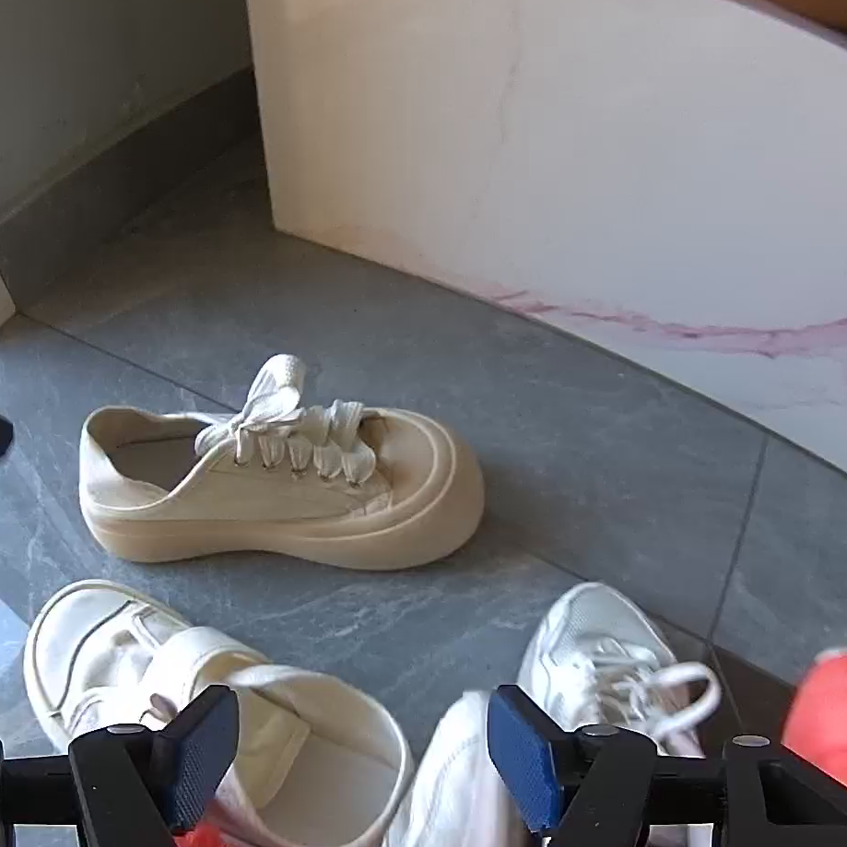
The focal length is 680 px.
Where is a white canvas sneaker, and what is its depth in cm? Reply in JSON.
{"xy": [594, 661], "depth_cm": 29.4}
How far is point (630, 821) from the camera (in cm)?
6.9
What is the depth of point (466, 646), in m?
0.372
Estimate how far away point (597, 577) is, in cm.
38.8
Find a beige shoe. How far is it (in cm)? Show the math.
Position in the image: (348, 486)
Edge pixels: (80, 454), (478, 467)
Apparent span = sqrt((478 - 80)**2 + (467 - 454)**2) = 398 px
True span ~ 22.2 cm
Depth = focal length * true span / apparent span = 680 * 22.2 / 398 = 37.9 cm
